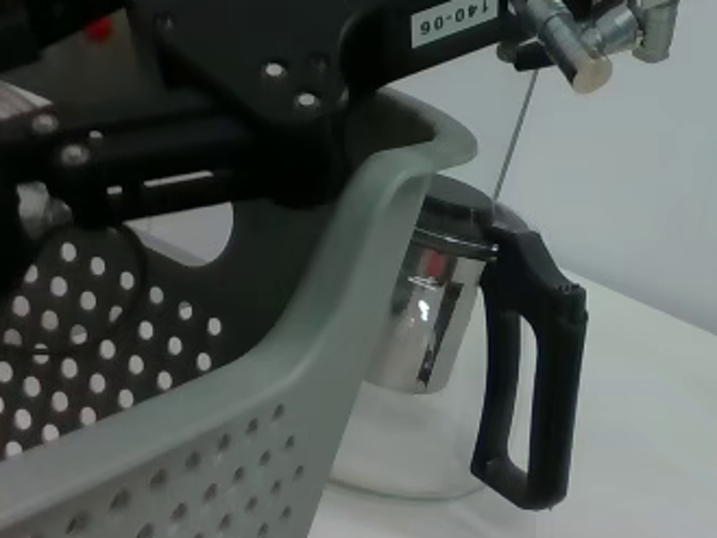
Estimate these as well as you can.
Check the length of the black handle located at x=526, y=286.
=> About 4.3 in.
